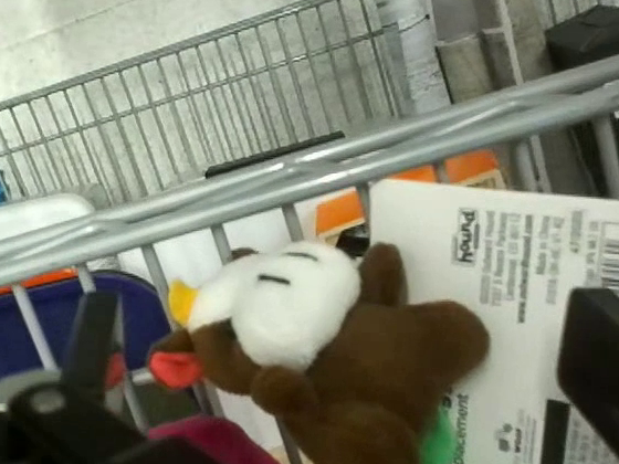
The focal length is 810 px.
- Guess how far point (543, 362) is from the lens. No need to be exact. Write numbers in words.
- twenty centimetres
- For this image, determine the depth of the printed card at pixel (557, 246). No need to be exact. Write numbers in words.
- twenty centimetres
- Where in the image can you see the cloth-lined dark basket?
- not in this picture
